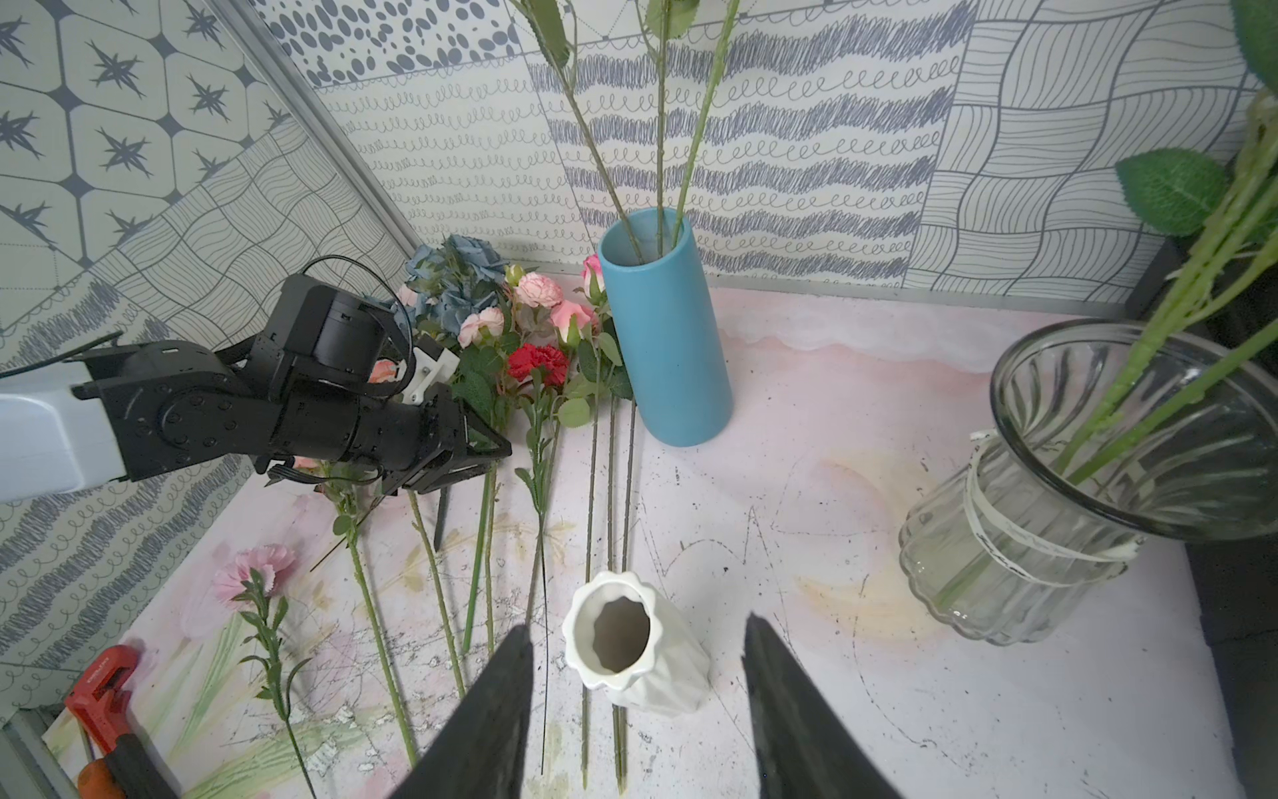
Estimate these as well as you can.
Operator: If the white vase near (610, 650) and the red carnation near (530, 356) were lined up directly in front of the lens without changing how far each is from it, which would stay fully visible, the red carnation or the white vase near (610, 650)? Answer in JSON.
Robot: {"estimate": "the white vase"}
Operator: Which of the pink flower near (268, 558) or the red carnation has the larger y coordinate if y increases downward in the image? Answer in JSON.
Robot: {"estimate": "the pink flower"}
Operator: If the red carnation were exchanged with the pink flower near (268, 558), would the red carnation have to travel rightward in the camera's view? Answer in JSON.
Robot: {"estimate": "no"}
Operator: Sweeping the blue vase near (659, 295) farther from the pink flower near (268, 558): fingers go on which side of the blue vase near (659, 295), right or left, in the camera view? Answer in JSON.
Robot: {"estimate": "left"}
